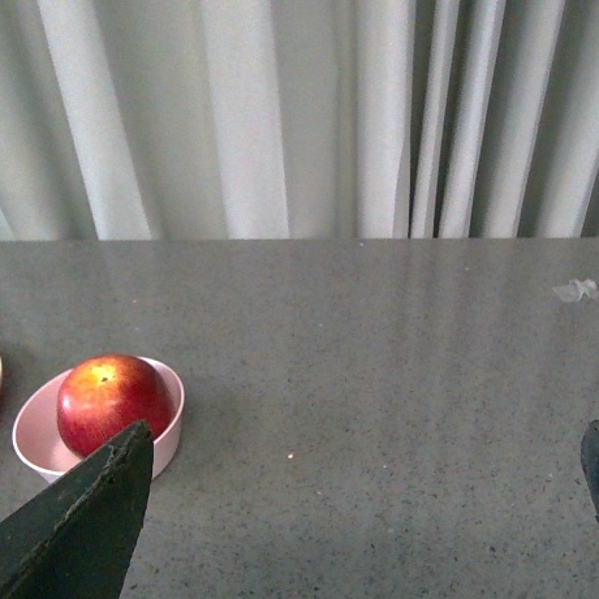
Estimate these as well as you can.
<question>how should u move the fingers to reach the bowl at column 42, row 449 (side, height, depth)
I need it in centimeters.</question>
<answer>It needs 21.2 centimeters left, 19.8 centimeters down and 19.7 centimeters forward.</answer>
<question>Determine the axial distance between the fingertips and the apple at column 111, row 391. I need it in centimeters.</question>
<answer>Close to 19.9 centimeters.</answer>
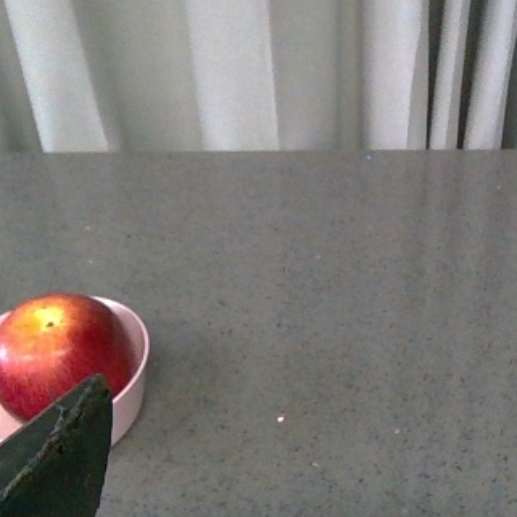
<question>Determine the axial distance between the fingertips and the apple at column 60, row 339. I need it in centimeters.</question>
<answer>Close to 19.9 centimeters.</answer>
